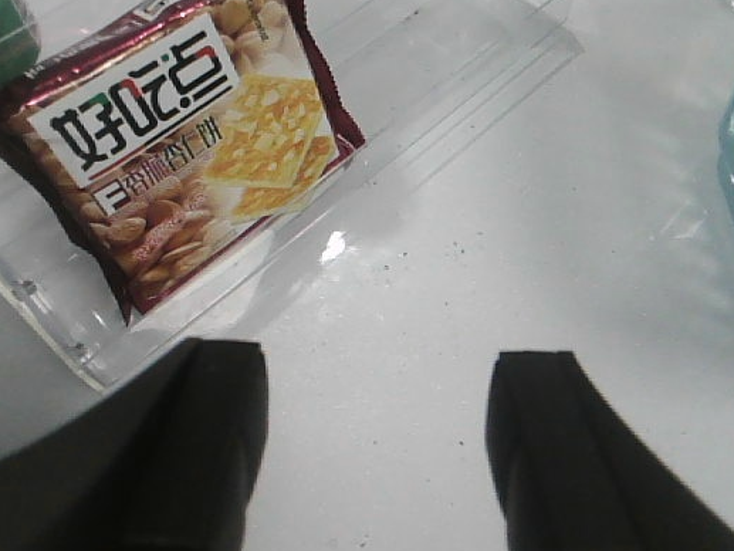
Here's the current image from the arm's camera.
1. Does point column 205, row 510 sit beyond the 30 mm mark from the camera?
Yes
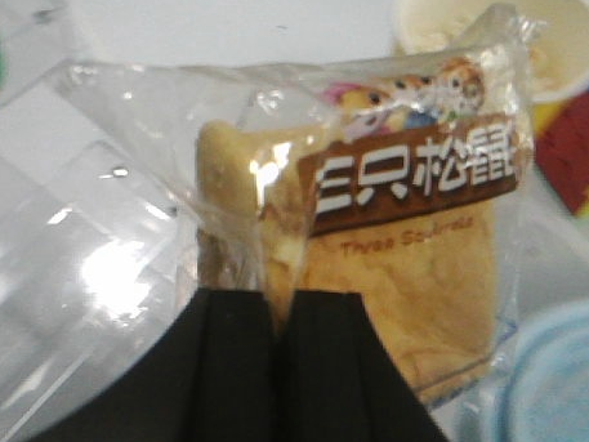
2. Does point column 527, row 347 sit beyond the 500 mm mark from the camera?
No
